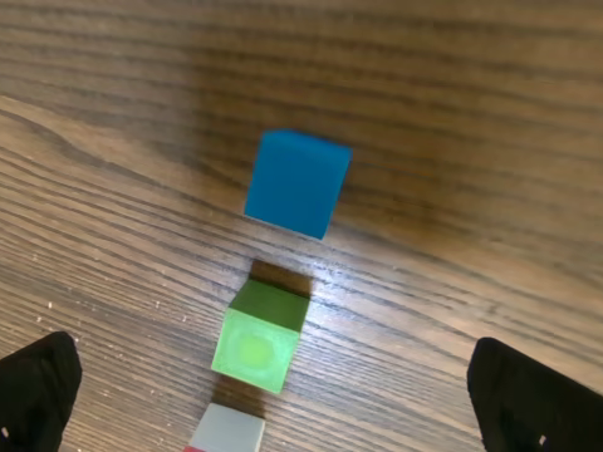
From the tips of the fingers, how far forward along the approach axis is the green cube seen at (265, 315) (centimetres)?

About 3.6 cm.

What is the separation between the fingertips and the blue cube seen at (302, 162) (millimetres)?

About 54 mm.

